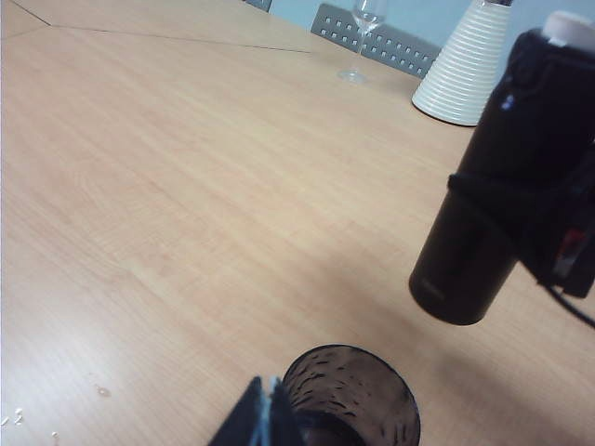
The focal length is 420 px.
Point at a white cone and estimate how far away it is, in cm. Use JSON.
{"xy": [456, 88], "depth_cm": 85.5}
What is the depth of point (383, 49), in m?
1.223
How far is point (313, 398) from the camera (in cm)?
27.7
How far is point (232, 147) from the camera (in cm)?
60.9
